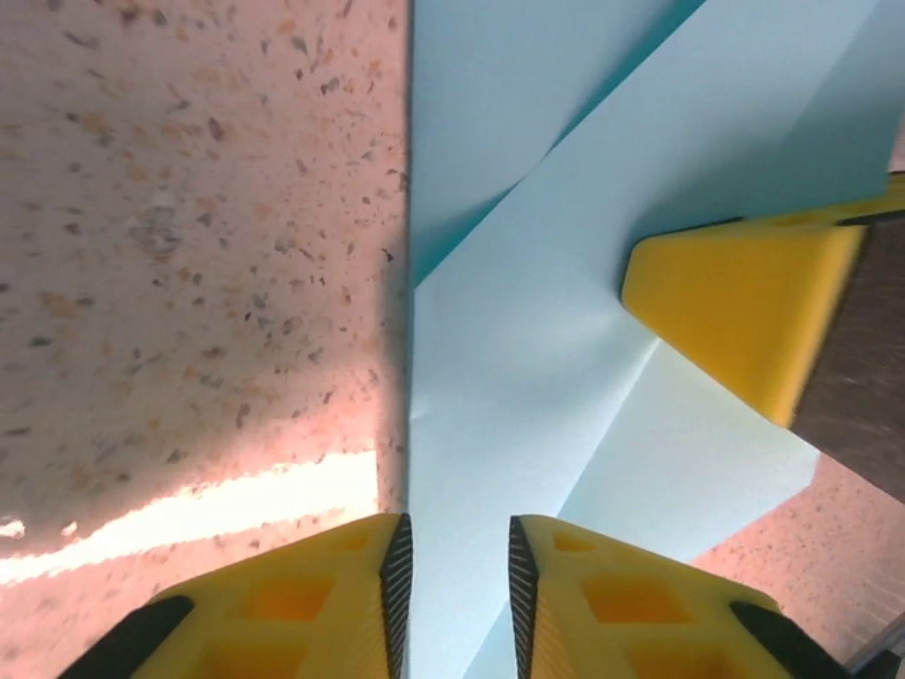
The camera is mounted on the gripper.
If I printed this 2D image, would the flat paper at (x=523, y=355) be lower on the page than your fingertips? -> no
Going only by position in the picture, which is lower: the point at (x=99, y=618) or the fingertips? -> the point at (x=99, y=618)
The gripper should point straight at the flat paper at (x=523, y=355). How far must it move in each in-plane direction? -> right by 1.6 centimetres, up by 0.7 centimetres
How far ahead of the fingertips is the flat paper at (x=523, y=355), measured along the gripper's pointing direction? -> 5.3 centimetres
